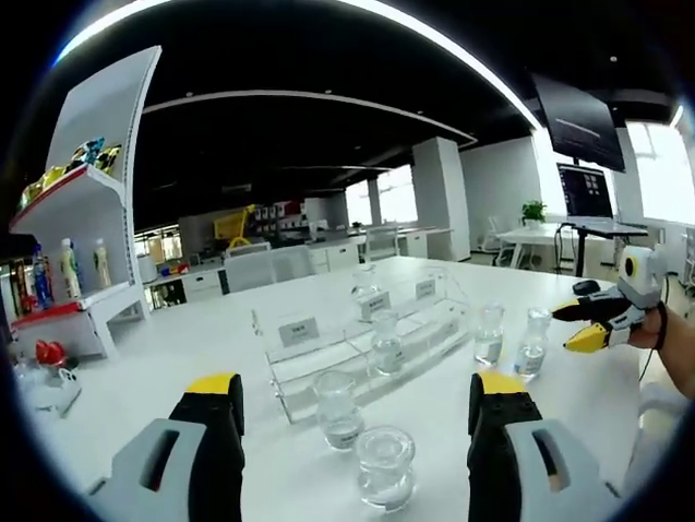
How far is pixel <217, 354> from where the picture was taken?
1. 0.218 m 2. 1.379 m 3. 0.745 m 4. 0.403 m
4.

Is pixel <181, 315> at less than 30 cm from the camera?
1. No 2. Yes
1.

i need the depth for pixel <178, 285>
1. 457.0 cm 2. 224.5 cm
2.

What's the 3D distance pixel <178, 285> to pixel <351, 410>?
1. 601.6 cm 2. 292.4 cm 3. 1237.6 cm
2.

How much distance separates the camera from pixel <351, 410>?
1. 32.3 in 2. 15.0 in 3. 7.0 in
3.

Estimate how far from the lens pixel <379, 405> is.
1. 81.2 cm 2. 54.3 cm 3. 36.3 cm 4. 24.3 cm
4.

